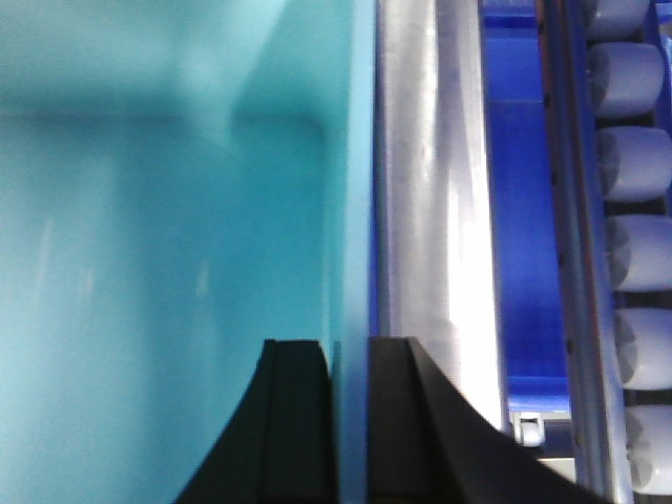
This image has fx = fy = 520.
distance camera to the spot at x=71, y=185: 218 mm
the spot at x=207, y=83 observed depth: 200 mm
the spot at x=207, y=83 ↔ the spot at x=637, y=126 distance: 172 mm
camera-to-spot at x=100, y=398 distance: 196 mm
the spot at x=168, y=446 observed depth: 195 mm
the spot at x=60, y=427 depth: 196 mm
sensor-to-spot at x=646, y=194 distance: 204 mm
